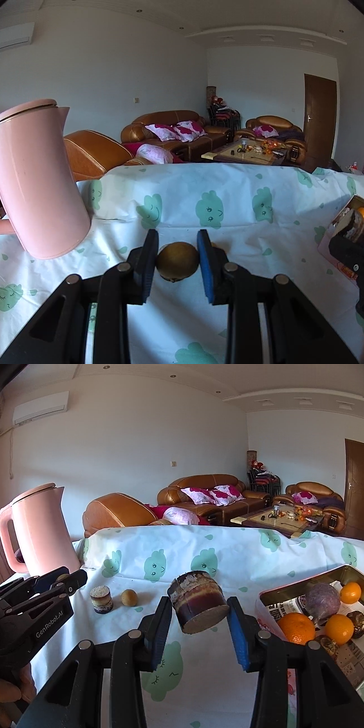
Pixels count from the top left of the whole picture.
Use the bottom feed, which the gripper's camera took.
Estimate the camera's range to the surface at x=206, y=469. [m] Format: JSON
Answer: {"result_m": 3.158}
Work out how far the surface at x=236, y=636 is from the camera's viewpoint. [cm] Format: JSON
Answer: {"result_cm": 8.2}
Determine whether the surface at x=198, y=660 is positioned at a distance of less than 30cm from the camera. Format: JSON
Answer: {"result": true}
